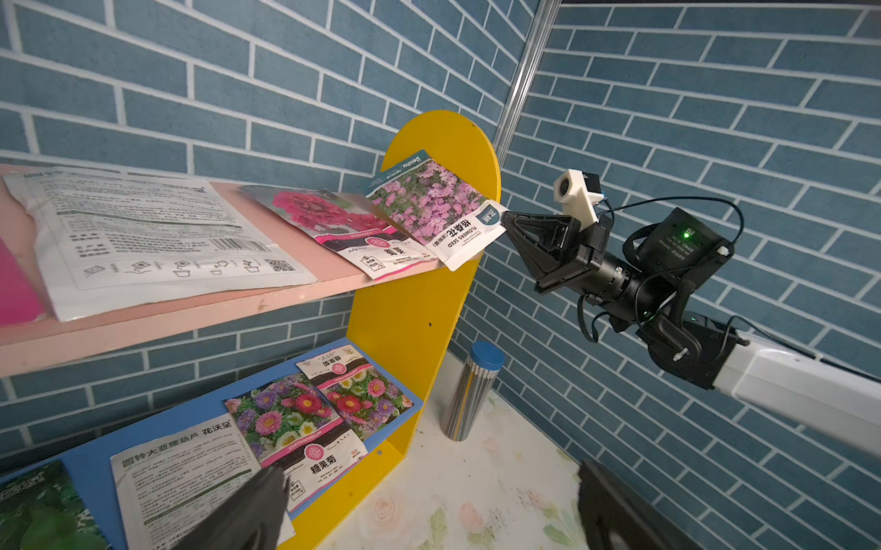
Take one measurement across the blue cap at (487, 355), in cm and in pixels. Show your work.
True size ≈ 6.7 cm
Edge pixels: (471, 347), (503, 363)
Size in pixels = √((503 - 471)² + (363 - 347)²) = 36 px
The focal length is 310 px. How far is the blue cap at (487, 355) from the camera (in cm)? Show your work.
Depth = focal length · true size / size in pixels = 310 · 6.7 / 36 = 57.7 cm
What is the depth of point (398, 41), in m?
0.495
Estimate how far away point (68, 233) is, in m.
0.153
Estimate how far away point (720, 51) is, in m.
0.524
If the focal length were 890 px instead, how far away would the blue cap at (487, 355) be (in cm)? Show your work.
Depth = focal length · true size / size in pixels = 890 · 6.7 / 36 = 165.6 cm
